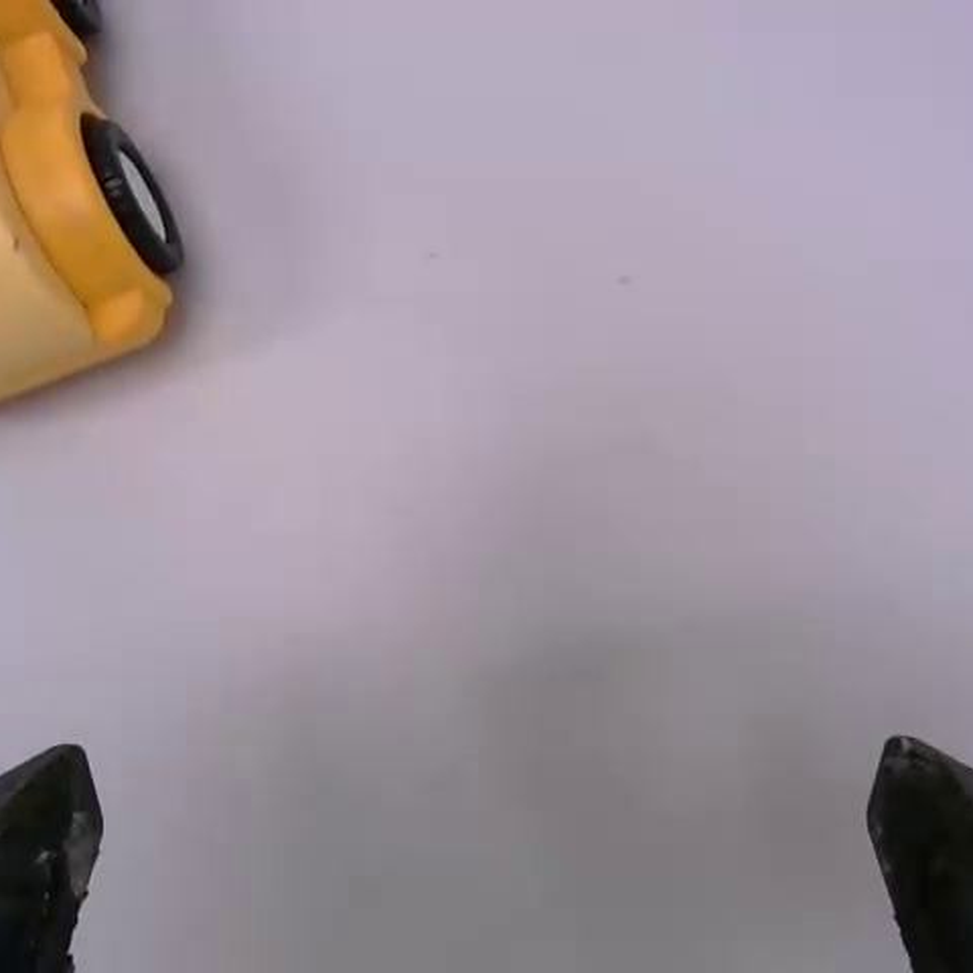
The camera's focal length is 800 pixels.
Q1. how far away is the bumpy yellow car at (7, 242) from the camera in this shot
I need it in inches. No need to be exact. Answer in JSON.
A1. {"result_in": 5}

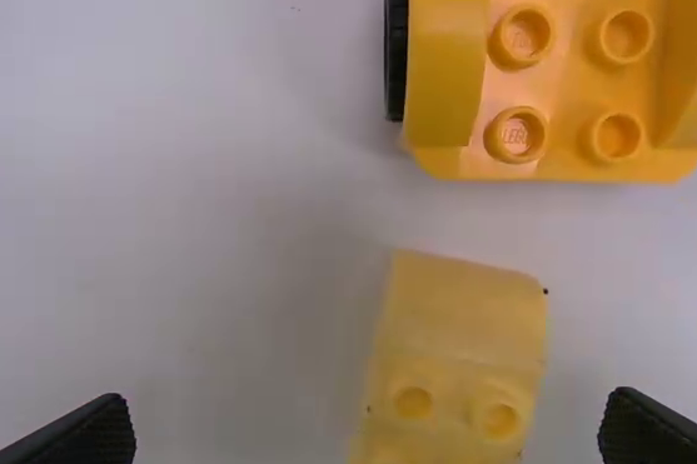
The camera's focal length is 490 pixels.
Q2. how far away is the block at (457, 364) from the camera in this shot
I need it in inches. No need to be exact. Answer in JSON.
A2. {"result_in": 3}

